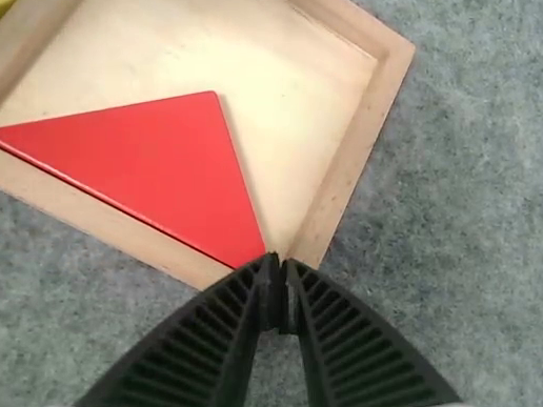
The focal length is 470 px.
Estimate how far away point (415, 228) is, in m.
0.185
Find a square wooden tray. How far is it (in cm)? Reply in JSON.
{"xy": [121, 23], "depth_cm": 16.2}
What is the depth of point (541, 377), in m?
0.190
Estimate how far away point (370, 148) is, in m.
0.181
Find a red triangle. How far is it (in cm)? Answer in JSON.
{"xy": [158, 160], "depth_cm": 14.8}
